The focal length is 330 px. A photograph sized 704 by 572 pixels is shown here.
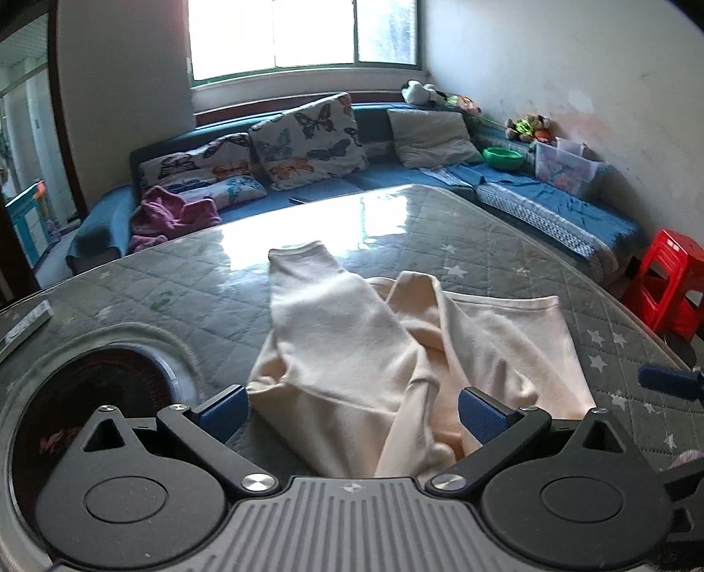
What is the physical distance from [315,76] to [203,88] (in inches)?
34.28

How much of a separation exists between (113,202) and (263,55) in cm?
173.2

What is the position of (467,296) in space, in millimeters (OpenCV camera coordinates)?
(116, -12, 320)

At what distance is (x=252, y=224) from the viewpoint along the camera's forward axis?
490 millimetres

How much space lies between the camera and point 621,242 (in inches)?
42.83

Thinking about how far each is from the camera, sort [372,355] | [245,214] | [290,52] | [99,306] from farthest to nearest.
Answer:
[290,52] → [245,214] → [99,306] → [372,355]

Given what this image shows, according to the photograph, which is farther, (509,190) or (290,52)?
(290,52)

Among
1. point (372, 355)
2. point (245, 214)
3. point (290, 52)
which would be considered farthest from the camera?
point (290, 52)

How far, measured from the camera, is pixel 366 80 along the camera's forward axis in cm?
224.5

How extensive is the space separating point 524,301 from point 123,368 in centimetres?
41.5

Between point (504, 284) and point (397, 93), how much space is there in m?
2.436

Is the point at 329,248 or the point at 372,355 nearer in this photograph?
the point at 372,355

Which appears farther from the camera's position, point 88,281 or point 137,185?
point 137,185

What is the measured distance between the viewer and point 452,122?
73.59 inches

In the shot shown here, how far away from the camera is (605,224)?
119.2 centimetres

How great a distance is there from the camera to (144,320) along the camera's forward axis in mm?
317

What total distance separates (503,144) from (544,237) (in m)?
0.972

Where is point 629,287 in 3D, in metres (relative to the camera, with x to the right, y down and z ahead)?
(1.297, -0.100, 1.125)

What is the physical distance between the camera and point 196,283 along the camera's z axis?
1.207 feet

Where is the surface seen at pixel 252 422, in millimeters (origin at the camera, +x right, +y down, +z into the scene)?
(-75, 84, 223)

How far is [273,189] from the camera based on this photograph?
156.3 centimetres

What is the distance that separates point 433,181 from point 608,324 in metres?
1.489

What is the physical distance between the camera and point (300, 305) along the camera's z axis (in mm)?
293
